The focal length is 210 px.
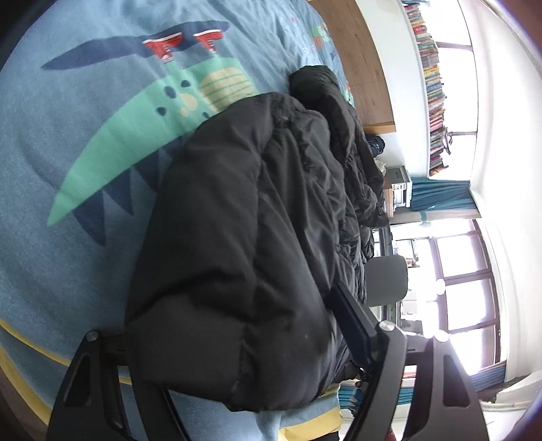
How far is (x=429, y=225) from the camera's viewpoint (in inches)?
80.41

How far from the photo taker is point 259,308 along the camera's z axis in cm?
7.6

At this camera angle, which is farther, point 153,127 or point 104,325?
point 153,127

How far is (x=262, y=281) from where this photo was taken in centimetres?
7.9

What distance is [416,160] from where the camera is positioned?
6.062ft

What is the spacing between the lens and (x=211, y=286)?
70 mm

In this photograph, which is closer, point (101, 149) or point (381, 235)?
point (101, 149)

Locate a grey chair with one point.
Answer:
(386, 278)

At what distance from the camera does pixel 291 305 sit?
78 mm

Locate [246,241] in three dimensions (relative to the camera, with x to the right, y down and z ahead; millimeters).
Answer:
(-9, 5, 83)

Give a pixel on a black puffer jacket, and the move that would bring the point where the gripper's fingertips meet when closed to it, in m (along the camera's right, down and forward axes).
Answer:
(254, 203), offset (-0.006, -0.046, -0.037)

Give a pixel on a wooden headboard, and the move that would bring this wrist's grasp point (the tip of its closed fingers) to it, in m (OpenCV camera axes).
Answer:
(366,68), offset (0.838, -1.410, 1.108)

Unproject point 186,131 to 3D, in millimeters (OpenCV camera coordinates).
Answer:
(-55, -65, 122)

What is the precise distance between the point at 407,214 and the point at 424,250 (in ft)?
1.668

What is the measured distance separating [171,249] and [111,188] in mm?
48

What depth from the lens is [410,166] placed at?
1937mm

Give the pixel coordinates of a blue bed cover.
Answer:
(84, 135)

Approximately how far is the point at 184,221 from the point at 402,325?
2.359m

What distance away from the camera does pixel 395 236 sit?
2.216 metres

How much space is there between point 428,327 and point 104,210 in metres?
2.551

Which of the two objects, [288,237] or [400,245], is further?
[400,245]
